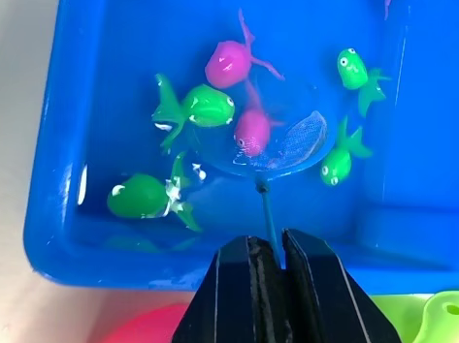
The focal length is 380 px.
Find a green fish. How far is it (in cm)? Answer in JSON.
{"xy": [208, 107], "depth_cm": 17.1}
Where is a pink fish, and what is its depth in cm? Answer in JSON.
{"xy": [227, 68], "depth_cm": 17.7}
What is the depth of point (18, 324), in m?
0.160
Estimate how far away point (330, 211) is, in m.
0.227
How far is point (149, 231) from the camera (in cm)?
16.2
